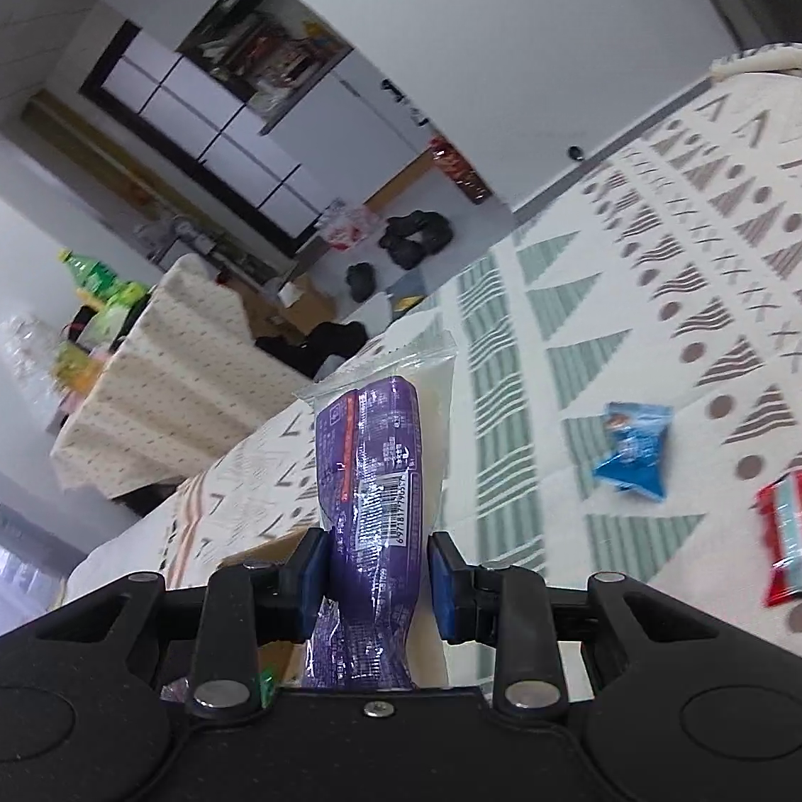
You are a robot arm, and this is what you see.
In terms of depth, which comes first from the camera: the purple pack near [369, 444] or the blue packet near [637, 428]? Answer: purple pack
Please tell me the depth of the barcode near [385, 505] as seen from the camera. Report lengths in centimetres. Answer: 13.0
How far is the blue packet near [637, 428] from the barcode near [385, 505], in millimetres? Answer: 209
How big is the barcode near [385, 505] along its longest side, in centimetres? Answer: 1.8
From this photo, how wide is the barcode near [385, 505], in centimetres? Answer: 1.2
